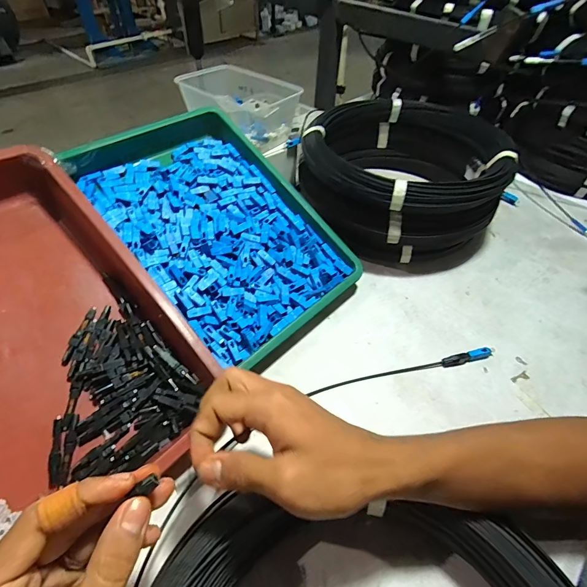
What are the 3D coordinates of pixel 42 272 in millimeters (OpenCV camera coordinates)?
(-259, -21, 363)

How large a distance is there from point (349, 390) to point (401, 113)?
1.547 feet

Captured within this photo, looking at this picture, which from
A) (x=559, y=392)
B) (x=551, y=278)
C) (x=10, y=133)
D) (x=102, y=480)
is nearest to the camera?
(x=102, y=480)

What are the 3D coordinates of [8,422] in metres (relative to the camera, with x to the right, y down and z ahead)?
(-0.246, 0.111, 0.303)

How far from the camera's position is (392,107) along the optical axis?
0.58 meters

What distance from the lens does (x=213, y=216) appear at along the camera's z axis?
439mm

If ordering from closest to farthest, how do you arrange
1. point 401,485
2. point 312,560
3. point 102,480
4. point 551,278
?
point 102,480, point 401,485, point 312,560, point 551,278

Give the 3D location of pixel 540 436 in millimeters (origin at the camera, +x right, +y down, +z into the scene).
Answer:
(180, 105, 256)

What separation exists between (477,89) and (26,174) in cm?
76.4

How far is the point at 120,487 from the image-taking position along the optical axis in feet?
0.61

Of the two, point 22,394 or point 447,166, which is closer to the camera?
point 22,394

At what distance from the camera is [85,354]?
338 millimetres

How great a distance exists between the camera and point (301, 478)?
0.640 ft

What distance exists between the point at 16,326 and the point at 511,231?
655 millimetres

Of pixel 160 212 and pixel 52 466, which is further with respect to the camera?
pixel 160 212

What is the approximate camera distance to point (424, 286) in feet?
1.55

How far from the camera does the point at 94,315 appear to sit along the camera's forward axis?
14.07 inches

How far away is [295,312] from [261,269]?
0.07 metres

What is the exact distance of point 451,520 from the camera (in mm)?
249

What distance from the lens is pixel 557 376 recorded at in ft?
1.25

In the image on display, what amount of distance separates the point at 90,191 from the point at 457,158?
53.6 centimetres

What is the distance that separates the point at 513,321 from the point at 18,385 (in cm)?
53.5

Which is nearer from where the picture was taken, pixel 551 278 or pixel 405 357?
pixel 405 357
